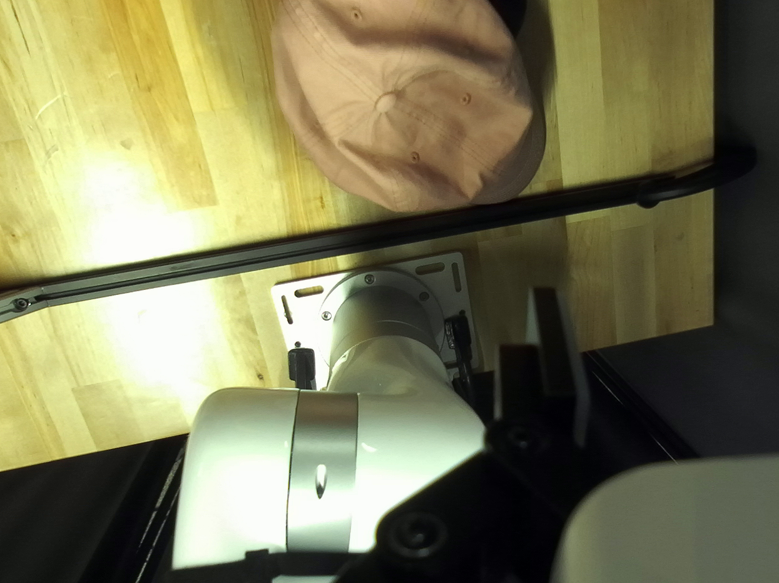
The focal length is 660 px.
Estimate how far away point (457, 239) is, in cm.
65.0
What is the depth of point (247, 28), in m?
0.559
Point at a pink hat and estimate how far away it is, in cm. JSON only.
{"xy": [400, 80], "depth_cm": 44.2}
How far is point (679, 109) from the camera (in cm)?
64.6
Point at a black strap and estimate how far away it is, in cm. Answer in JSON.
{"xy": [213, 580], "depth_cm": 33.8}
